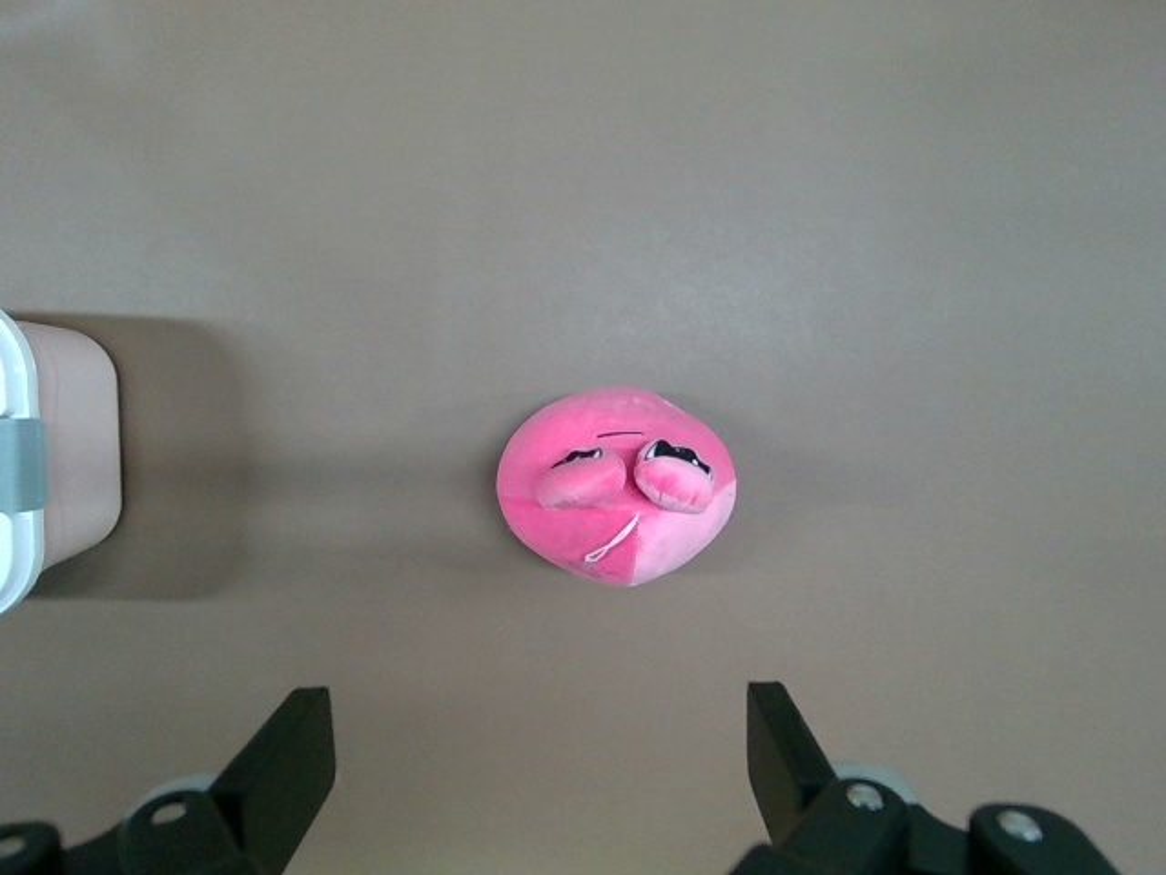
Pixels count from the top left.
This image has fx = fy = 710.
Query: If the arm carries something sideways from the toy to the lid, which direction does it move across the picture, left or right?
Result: left
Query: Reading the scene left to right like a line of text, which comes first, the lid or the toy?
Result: the lid
